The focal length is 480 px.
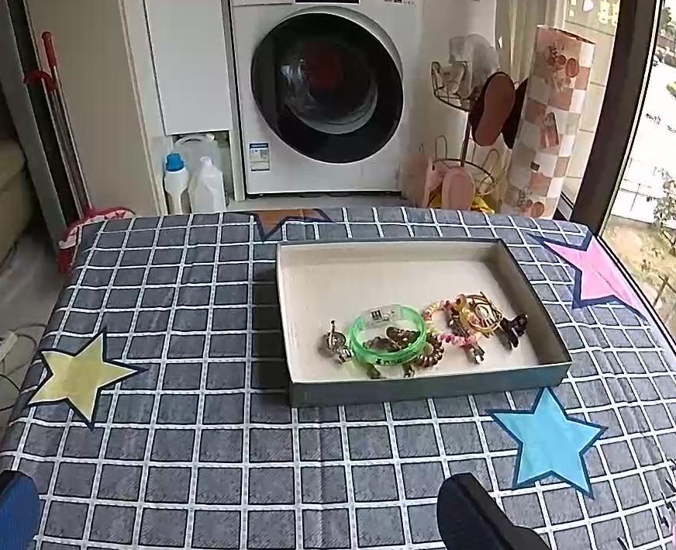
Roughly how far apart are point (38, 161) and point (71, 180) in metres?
0.137

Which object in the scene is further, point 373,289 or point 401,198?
point 401,198

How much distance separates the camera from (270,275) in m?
0.569

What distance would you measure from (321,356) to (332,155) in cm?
117.4

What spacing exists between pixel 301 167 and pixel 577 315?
128.0cm

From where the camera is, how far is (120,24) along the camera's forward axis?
1.016m

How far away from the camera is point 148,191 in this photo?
1.338 metres

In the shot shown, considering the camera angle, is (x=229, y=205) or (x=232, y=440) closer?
(x=232, y=440)

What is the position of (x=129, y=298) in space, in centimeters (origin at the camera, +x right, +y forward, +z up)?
(-24.3, 52.3, -2.4)

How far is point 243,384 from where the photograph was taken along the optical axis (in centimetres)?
43.9

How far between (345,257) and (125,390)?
11.79 inches

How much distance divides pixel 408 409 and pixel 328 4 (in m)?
1.321

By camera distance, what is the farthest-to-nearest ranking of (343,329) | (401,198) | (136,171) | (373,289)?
1. (401,198)
2. (136,171)
3. (373,289)
4. (343,329)

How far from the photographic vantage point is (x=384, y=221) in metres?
0.669

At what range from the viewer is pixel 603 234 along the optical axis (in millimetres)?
1405

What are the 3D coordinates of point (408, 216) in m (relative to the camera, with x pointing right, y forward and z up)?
(0.102, 0.685, 0.084)

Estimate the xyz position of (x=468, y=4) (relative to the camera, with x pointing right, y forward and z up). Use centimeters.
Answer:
(51.3, 148.9, 97.1)

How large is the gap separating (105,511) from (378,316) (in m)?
0.326

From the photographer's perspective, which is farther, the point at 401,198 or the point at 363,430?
the point at 401,198

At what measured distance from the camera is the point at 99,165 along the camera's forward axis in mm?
1222

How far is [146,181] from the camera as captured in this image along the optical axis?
1314 mm

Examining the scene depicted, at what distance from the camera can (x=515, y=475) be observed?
0.383 meters

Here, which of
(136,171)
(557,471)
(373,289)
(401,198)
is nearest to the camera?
(557,471)
